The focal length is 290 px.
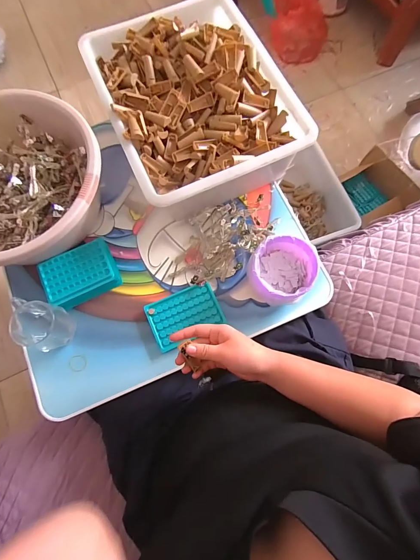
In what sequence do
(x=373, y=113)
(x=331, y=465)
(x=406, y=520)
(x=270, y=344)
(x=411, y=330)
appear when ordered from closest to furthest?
1. (x=406, y=520)
2. (x=331, y=465)
3. (x=270, y=344)
4. (x=411, y=330)
5. (x=373, y=113)

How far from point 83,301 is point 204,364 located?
0.27 meters

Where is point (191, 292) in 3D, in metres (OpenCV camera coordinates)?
(-0.036, 0.027, 0.551)

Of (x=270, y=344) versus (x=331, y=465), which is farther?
(x=270, y=344)

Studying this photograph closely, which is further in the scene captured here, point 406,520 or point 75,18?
point 75,18

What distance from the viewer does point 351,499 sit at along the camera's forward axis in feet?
0.62

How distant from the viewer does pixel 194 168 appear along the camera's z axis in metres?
0.53

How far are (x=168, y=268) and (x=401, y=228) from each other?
0.54 metres

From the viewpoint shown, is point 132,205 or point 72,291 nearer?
point 72,291

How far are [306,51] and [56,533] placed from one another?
70.28 inches

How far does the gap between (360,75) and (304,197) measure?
826mm

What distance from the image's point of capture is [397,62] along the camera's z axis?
135.9cm

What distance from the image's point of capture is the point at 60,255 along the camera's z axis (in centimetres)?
55.8

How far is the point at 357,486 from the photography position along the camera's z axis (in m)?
0.20

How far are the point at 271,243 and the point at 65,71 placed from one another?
5.186 ft

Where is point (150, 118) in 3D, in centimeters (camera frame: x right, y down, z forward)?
(-10.5, -28.6, 53.7)

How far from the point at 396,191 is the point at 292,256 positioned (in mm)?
710

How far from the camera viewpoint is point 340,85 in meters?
1.33

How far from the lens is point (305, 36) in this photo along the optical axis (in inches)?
53.66

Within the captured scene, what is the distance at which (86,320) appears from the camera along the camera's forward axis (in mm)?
548

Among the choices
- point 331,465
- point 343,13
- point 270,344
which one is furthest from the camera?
point 343,13

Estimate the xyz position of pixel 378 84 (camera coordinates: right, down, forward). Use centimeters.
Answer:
(77.7, -89.0, 135.0)

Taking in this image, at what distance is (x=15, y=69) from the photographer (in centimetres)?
147.2
